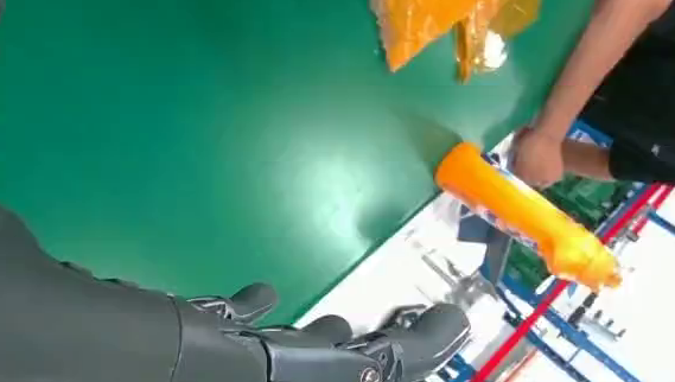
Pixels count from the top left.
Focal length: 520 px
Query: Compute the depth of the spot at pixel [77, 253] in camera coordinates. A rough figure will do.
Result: 0.38 meters.
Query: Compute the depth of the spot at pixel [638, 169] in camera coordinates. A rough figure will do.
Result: 1.01 meters.
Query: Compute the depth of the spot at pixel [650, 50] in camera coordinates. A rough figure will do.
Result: 0.83 meters.
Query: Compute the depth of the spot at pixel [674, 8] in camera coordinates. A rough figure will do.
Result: 0.73 meters.
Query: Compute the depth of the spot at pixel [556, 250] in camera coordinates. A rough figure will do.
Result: 0.58 meters.
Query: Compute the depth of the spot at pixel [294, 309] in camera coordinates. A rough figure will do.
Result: 0.67 meters.
